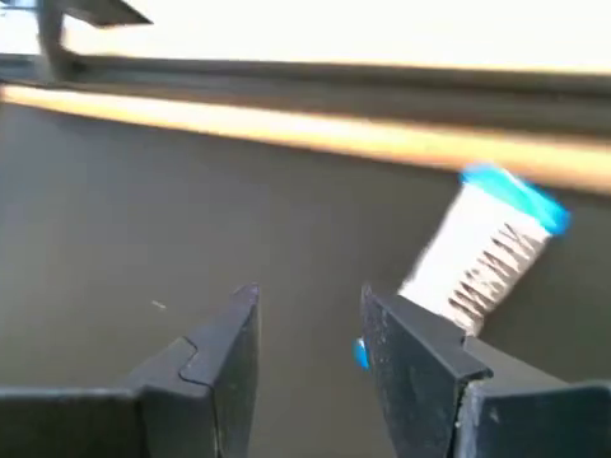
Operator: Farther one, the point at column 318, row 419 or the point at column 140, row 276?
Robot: The point at column 140, row 276.
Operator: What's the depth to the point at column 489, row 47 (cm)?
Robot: ~15.9 cm.
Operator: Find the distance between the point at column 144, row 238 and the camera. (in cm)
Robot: ~23.0 cm.
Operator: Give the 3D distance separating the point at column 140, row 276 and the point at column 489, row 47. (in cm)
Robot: ~20.1 cm.
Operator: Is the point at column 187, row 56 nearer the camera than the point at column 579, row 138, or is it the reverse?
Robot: The point at column 579, row 138.
